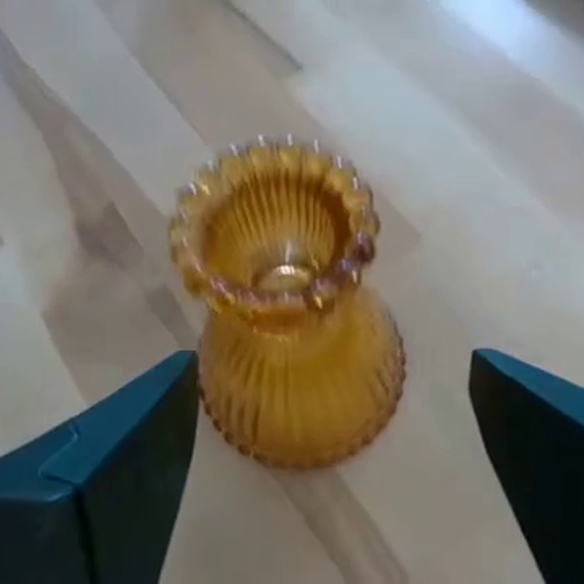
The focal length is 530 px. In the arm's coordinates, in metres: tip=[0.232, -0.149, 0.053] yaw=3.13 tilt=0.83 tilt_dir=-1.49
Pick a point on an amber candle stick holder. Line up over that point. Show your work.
Amber candle stick holder: pixel (276, 221)
Where the gripper would land: (347, 427)
Offset right in the picture ≈ -0.013 m
Offset up in the picture ≈ 0.030 m
Picture right, in the arm's axes = (cos(yaw), sin(yaw)) = (cos(3.13), sin(3.13)) = (-1.000, 0.012)
Picture up, in the arm's axes = (-sin(yaw), cos(yaw)) = (-0.012, -1.000)
Move = offset right × picture right + offset up × picture up = -0.013 × (-1.000, 0.012) + 0.030 × (-0.012, -1.000) = (0.013, -0.030) m
Target = tip + move = (0.232, -0.149) + (0.013, -0.030) = (0.245, -0.179) m
Length of the move = √(0.013² + (-0.030)²) = 0.033 m
Already lined up (within 0.02 m)? 0.033 ≥ 0.02, so no
